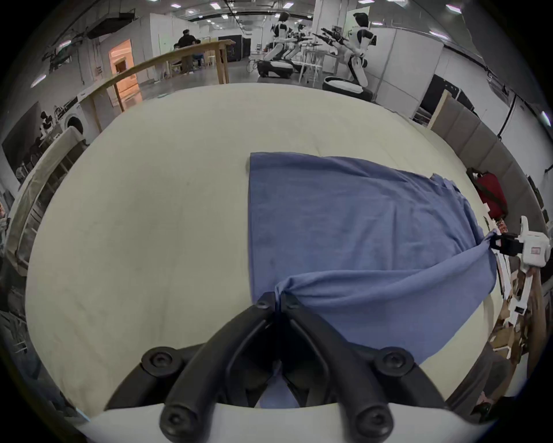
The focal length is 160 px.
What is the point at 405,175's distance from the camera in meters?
0.27

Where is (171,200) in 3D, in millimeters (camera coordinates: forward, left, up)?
(198, 147, 30)

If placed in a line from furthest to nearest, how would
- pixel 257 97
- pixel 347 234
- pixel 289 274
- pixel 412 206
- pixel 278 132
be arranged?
pixel 257 97 > pixel 278 132 > pixel 412 206 > pixel 347 234 > pixel 289 274

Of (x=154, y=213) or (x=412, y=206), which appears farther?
(x=412, y=206)

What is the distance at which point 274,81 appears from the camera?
2.30 meters

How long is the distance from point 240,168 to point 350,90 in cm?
233.0

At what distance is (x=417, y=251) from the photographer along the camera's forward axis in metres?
0.17

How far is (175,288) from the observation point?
0.454ft

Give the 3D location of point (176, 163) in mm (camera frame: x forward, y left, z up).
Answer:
(240, 175, 102)

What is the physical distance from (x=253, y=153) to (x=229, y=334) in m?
0.24

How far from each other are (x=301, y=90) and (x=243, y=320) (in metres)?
0.80

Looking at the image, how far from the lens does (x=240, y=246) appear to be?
171 mm

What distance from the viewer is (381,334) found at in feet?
0.40

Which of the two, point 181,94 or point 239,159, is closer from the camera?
point 239,159

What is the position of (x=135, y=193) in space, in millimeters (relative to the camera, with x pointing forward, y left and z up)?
(201, 231, 47)

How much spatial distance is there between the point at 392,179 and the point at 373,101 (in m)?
3.39

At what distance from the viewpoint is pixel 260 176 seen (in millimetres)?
227

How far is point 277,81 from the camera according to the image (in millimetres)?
2325

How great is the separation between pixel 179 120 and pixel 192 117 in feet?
0.12

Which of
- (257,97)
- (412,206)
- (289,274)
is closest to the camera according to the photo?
(289,274)

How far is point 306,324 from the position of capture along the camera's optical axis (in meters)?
0.07

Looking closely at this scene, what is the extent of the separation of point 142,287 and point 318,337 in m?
0.18

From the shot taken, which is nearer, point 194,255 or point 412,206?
point 194,255
